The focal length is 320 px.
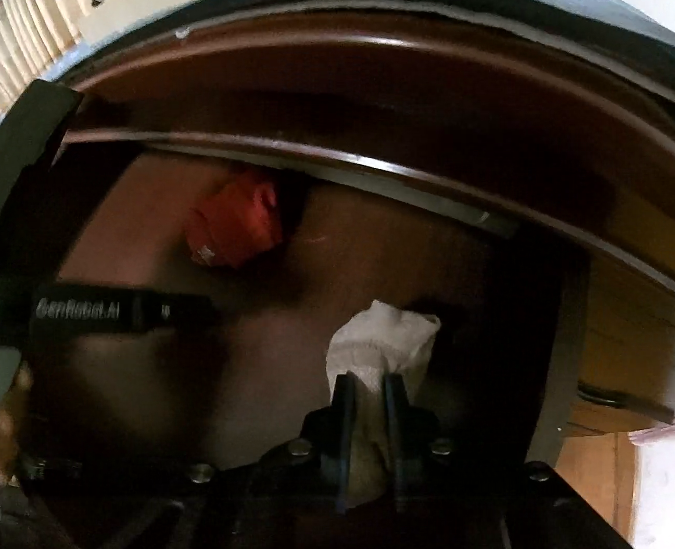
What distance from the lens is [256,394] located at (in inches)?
6.60

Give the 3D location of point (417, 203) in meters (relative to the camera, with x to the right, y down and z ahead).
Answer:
(0.053, -0.048, 0.207)

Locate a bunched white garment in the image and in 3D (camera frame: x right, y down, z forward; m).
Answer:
[387,341], at (0.021, 0.029, 0.133)

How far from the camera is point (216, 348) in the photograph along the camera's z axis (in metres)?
0.184

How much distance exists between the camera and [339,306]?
7.32 inches

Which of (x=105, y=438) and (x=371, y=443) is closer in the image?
(x=371, y=443)

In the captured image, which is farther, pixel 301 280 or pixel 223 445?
pixel 301 280

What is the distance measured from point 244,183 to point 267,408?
14.4 centimetres

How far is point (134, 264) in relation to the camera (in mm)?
231

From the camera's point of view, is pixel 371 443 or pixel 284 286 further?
pixel 284 286

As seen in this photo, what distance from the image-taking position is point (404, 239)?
19.9 centimetres

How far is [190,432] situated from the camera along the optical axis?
0.526ft

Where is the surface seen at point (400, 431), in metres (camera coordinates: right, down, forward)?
(0.018, 0.046, 0.085)

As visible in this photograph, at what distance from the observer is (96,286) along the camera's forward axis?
0.334 feet

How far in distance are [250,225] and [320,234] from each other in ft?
0.152

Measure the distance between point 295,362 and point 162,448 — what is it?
10.7 cm

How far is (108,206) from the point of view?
0.276 meters

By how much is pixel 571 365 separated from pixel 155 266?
0.269 metres
